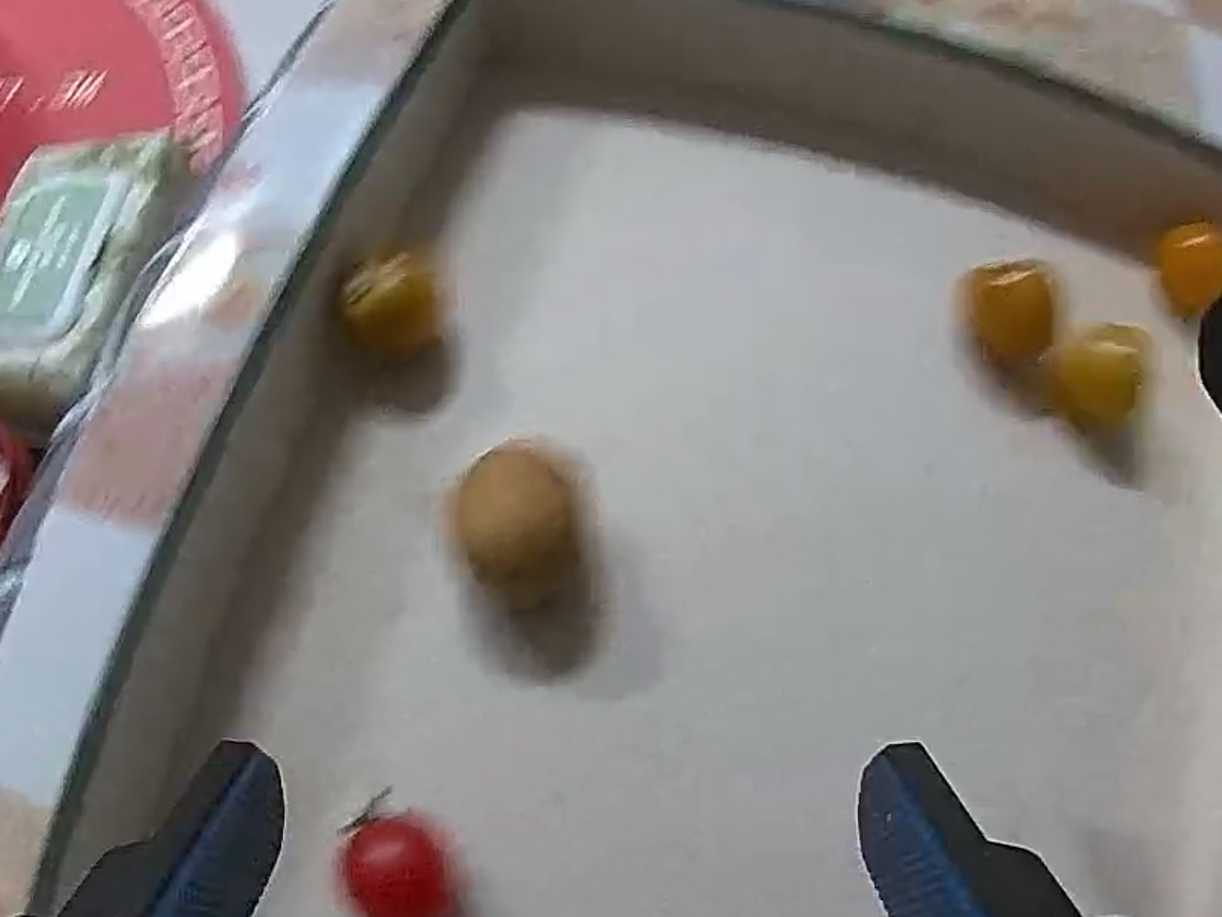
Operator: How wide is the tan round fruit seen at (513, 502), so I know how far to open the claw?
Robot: 2.2 cm
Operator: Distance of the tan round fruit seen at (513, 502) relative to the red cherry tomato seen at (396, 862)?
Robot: 6.2 cm
